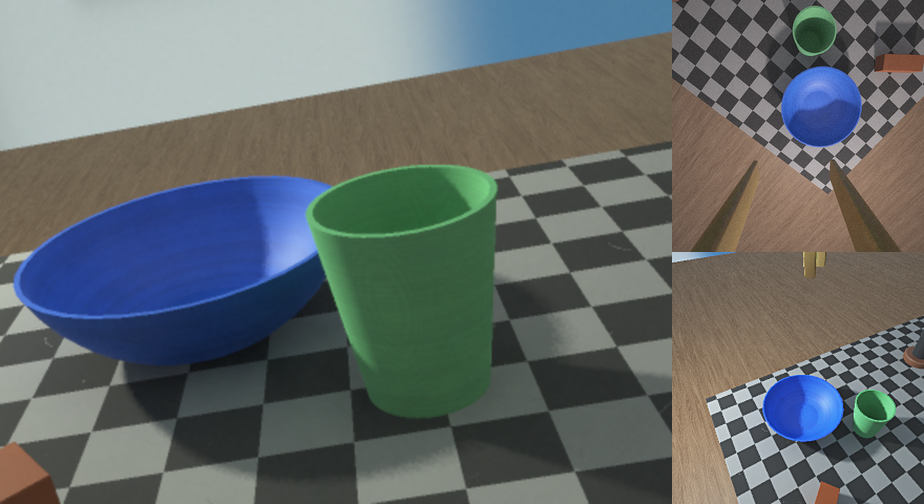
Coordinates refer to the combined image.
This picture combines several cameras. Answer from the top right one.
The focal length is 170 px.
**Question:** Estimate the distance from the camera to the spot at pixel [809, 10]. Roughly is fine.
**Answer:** 0.30 m

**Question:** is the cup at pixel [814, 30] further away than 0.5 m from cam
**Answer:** No

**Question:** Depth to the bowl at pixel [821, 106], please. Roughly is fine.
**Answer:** 0.42 m

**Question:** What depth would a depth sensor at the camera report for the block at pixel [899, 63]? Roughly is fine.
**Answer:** 0.37 m

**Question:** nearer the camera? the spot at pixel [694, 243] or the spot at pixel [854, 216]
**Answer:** The spot at pixel [854, 216]

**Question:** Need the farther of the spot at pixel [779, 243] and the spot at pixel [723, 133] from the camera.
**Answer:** The spot at pixel [779, 243]

